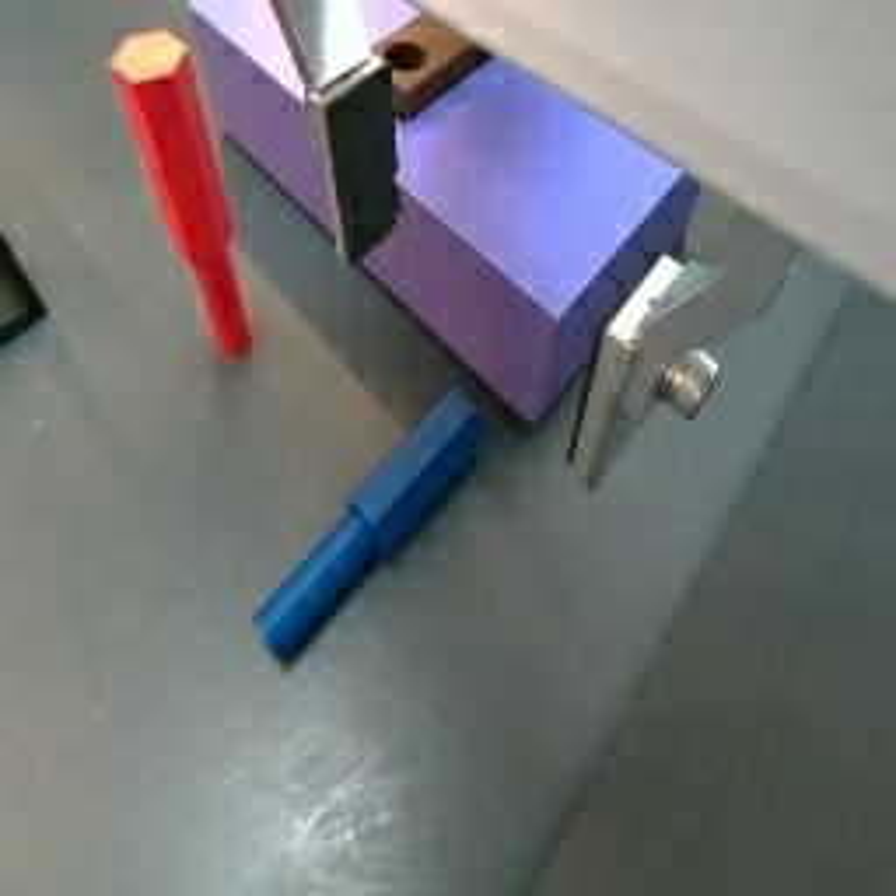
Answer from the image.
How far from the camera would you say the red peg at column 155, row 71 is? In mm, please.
163 mm
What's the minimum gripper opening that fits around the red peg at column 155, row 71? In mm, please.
20 mm
